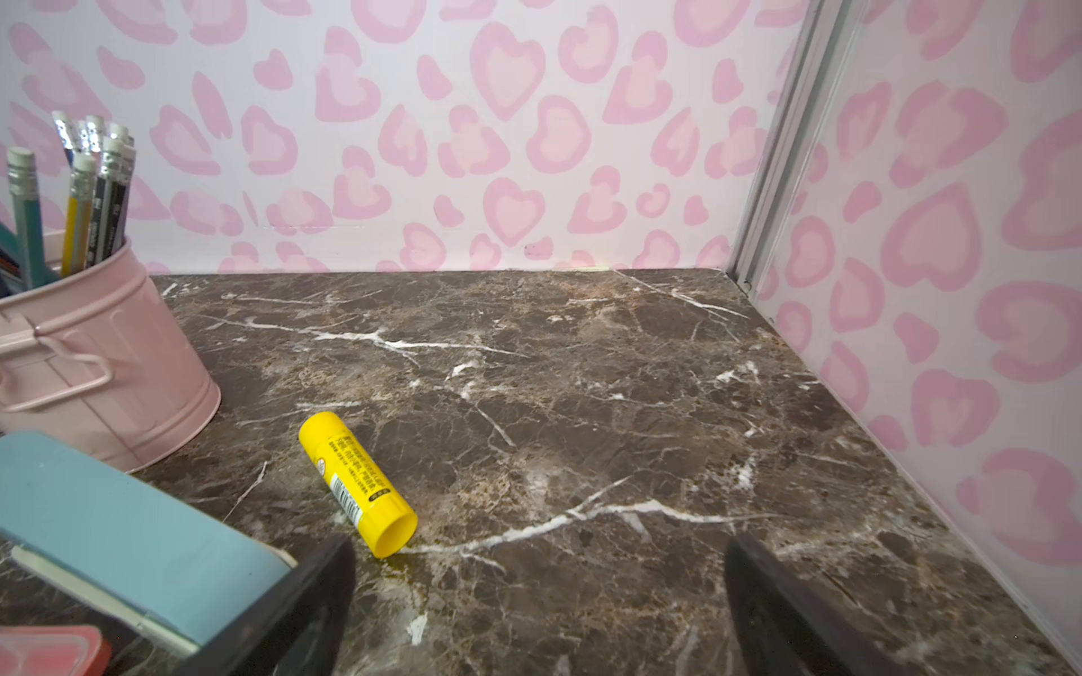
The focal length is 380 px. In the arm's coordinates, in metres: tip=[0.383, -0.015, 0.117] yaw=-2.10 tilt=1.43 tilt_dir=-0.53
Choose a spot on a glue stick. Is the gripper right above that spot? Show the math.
Glue stick: pixel (357, 483)
Spot straight below the gripper: below the picture
Gap right in the picture ≈ -0.100 m
Gap up in the picture ≈ 0.078 m
Picture right, in the arm's axes = (cos(yaw), sin(yaw)) = (cos(-2.10), sin(-2.10)) = (-0.505, -0.863)
Picture up, in the arm's axes = (-sin(yaw), cos(yaw)) = (0.863, -0.505)
Move = gap right * picture right + gap up * picture up = -0.100 * (-0.505, -0.863) + 0.078 * (0.863, -0.505) = (0.118, 0.047) m
Goal = tip + move = (0.383, -0.015) + (0.118, 0.047) = (0.501, 0.032) m
Distance to move = sqrt(0.118^2 + 0.047^2) = 0.127 m
Lined up (within 0.02 m)? 0.127 >= 0.02, so no
